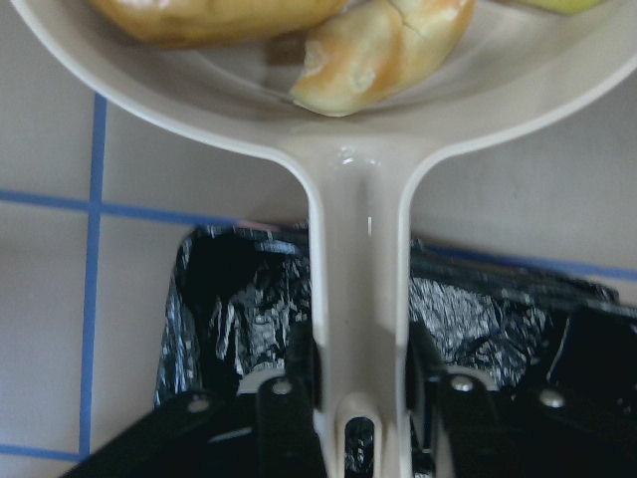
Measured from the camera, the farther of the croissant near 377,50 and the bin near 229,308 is the bin.
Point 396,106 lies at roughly 191 mm from the camera.
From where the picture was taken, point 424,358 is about 132 mm away.
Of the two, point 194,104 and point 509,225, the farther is point 509,225.
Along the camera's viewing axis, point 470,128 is 155 mm out.
